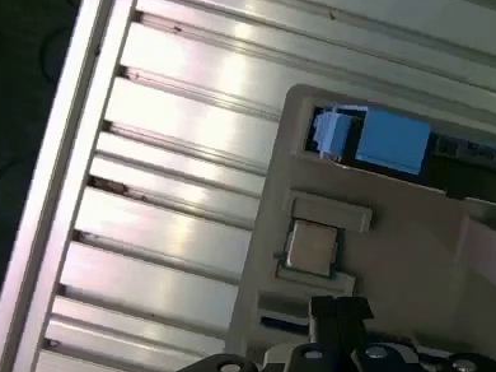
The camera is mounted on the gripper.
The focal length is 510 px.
How far away does the small silver chip seen at [313, 242] sit from the point where this was shot? Round it. -> 13 in
Is the small silver chip seen at [313, 242] more than 2 in wide, edge to edge? -> no
